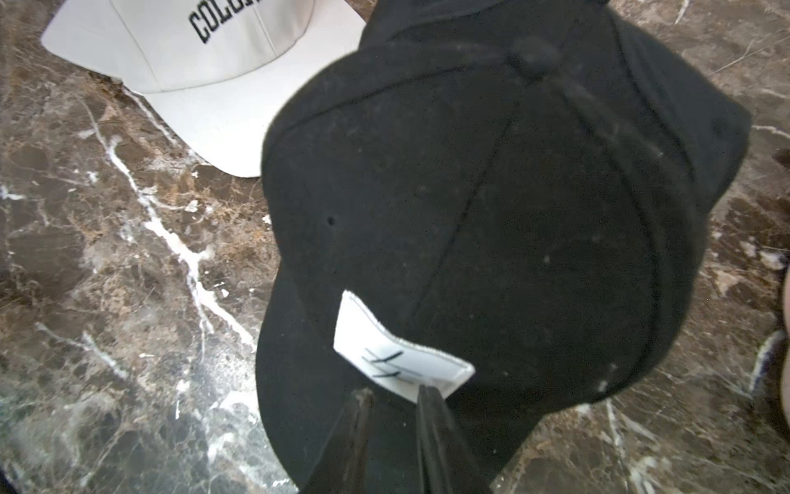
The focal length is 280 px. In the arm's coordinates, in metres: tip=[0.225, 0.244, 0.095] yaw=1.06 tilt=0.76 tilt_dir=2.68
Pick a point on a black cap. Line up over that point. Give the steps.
Black cap: pixel (512, 213)
Going straight down, the gripper lands at: (400, 372)
Offset right in the image ≈ 0.036 m
Offset up in the image ≈ 0.055 m
Image right, in the arm's axes = (cos(yaw), sin(yaw)) = (cos(1.06), sin(1.06)) = (0.489, 0.872)
Image up, in the arm's axes = (-sin(yaw), cos(yaw)) = (-0.872, 0.489)
Move = offset right · image right + offset up · image up = 0.036 · (0.489, 0.872) + 0.055 · (-0.872, 0.489) = (-0.030, 0.058) m
New position = tip + move = (0.225, 0.244) + (-0.030, 0.058) = (0.195, 0.302) m
Distance to move = √((-0.030)² + 0.058²) = 0.065 m
Lined up before the move (within 0.02 m)? 0.065 ≥ 0.02, so no
